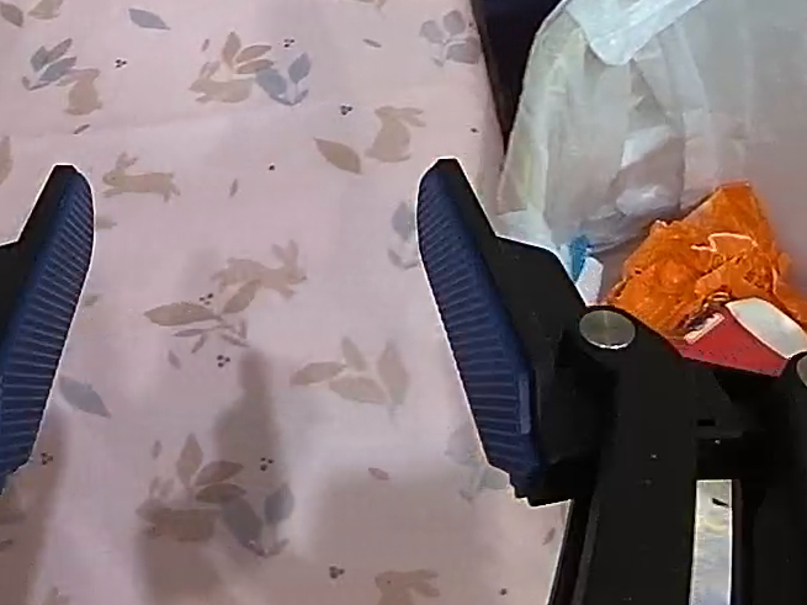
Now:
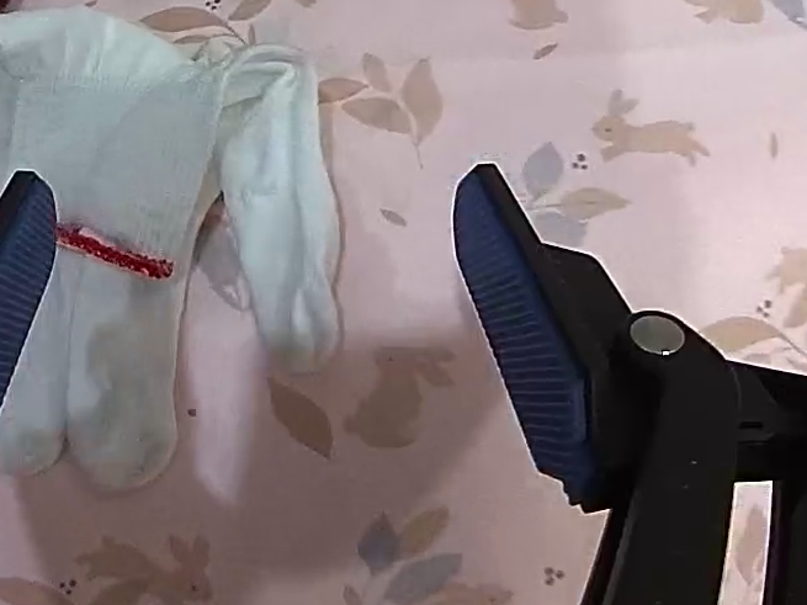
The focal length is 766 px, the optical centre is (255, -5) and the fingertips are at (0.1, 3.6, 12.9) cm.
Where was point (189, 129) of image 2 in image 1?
out of view
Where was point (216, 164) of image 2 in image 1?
out of view
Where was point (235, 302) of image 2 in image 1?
out of view
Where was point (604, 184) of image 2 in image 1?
[102, 212]
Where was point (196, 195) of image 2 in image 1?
out of view
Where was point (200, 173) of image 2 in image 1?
out of view
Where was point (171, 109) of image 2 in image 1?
out of view
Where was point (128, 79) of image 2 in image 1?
out of view
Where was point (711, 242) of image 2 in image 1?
[170, 252]
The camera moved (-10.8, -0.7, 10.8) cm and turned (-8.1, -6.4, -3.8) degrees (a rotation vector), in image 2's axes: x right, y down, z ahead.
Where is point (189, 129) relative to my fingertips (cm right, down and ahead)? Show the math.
In image 1: out of view, so can't triangulate
Depth by eye ≈ 16.5 cm
Right of the camera = (x − centre x) × depth / focal length = (189 − 255) × 16.5 / 766 = -1.4 cm
Down from the camera = (y − centre y) × depth / focal length = (129 − (-5)) × 16.5 / 766 = 2.9 cm
From the fingertips = (right, down, depth) − fingertips = (-1.4, 2.9, 16.5) − (0.1, 3.6, 12.9) = (-1.5, -0.7, 3.6) cm
Between the fingers? no
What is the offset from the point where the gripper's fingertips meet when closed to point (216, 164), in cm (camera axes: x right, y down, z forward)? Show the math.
In image 1: out of view, so can't triangulate
Depth by eye ≈ 16.5 cm
Right of the camera = (x − centre x) × depth / focal length = (216 − 255) × 16.5 / 766 = -0.8 cm
Down from the camera = (y − centre y) × depth / focal length = (164 − (-5)) × 16.5 / 766 = 3.6 cm
From the fingertips = (right, down, depth) − fingertips = (-0.8, 3.6, 16.5) − (0.1, 3.6, 12.9) = (-0.9, 0.0, 3.6) cm
Between the fingers? no
